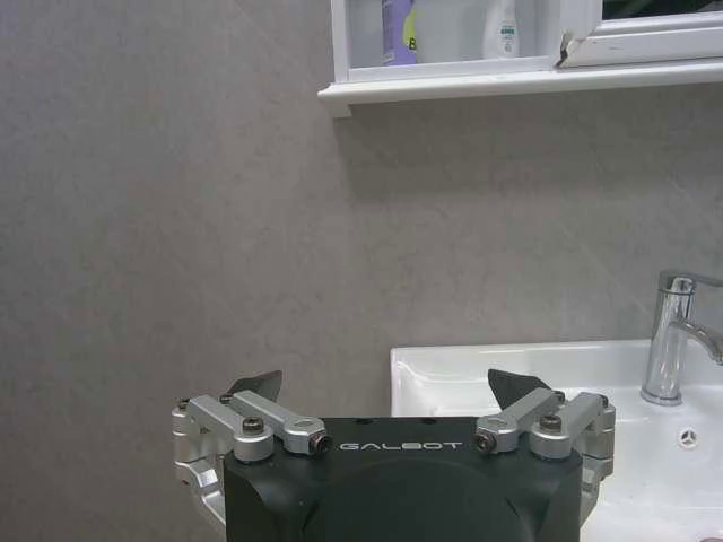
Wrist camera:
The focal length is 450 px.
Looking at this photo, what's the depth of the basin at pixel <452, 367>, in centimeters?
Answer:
69.5
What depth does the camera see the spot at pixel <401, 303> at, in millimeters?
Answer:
716
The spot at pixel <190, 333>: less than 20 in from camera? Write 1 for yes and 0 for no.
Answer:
0
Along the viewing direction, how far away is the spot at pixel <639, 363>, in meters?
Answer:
0.684
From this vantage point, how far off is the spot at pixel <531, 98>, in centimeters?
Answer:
64.9
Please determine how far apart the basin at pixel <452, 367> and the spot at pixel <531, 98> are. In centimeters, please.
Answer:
41.9
